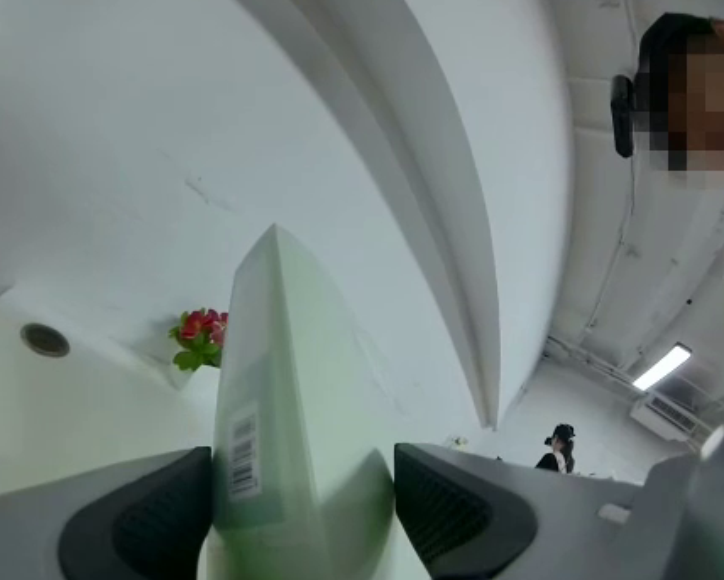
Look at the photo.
How far back from the lens is the surface at (499, 327)? Answer in meters.
About 1.147 m
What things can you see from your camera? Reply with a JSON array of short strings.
["pale green box with a barcode", "two gripper fingers with black pads", "red flowers with green leaves", "white wall", "ceiling light", "wall-mounted air conditioner", "person wearing a black hat", "person with a blurred face"]
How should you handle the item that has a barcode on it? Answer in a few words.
Grip gently to avoid crushing it
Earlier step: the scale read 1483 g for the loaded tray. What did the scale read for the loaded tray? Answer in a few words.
1483 g
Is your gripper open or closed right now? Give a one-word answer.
Closed
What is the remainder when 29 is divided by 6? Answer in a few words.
The remainder is 5
